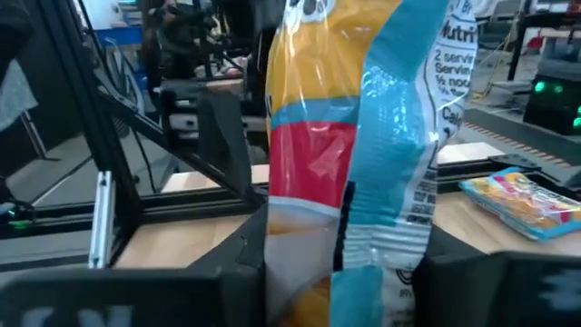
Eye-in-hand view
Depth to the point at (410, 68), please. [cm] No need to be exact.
The depth is 7 centimetres.

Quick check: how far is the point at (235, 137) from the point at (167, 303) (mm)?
Somewhere around 181 millimetres.

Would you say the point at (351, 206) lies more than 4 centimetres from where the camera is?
yes

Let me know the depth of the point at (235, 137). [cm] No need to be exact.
The point at (235, 137) sits about 21 centimetres away.

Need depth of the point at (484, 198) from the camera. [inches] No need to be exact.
Roughly 18 inches from the viewpoint.

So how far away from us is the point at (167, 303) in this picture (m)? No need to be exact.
Its depth is about 0.04 metres.

